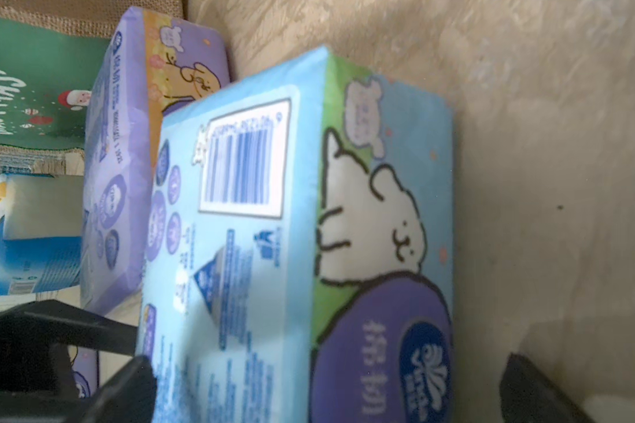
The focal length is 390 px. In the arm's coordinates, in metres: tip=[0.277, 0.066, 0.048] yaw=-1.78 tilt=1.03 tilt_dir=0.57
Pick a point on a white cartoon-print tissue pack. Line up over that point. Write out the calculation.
White cartoon-print tissue pack: at (295, 325)
Going straight down, the gripper lands at: (331, 382)
Gap right in the picture ≈ 0.011 m (measured parallel to the ground, though from here the point appears left of the landing spot)
Gap up in the picture ≈ 0.016 m
Picture right, in the arm's axes = (cos(yaw), sin(yaw)) = (cos(-1.78), sin(-1.78)) = (-0.208, -0.978)
Picture up, in the arm's axes = (-sin(yaw), cos(yaw)) = (0.978, -0.208)
Move = gap right × picture right + gap up × picture up = 0.011 × (-0.208, -0.978) + 0.016 × (0.978, -0.208) = (0.013, -0.014) m
Target = tip + move = (0.277, 0.066) + (0.013, -0.014) = (0.290, 0.052) m
Length of the move = √(0.013² + (-0.014)²) = 0.019 m
Lined up already (within 0.02 m)? 0.019 < 0.02, so yes
